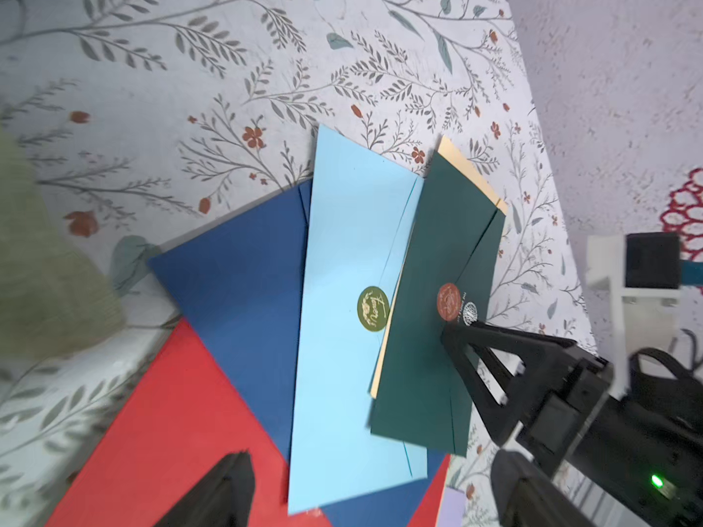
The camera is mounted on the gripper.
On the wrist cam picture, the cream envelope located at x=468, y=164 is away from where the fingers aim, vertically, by 4.1 cm up.
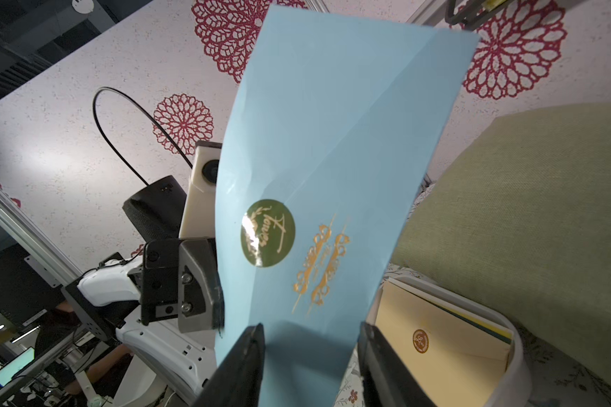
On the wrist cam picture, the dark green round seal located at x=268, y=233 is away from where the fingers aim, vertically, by 2.9 cm up.
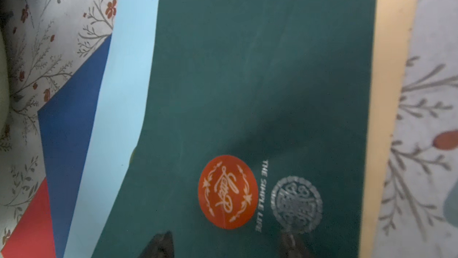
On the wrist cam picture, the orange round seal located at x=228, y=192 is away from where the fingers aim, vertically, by 0.6 cm up.
